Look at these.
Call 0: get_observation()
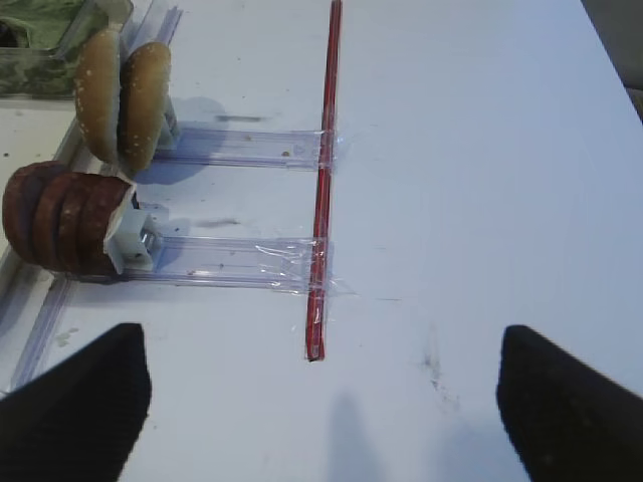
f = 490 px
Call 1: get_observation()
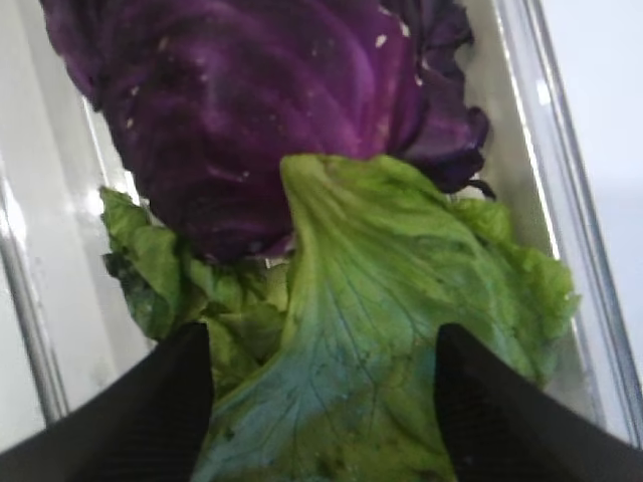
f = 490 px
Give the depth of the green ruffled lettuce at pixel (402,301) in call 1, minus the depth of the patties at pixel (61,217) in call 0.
-14.7 cm.
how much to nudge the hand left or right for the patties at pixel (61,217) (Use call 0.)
Left: 14.9 cm.
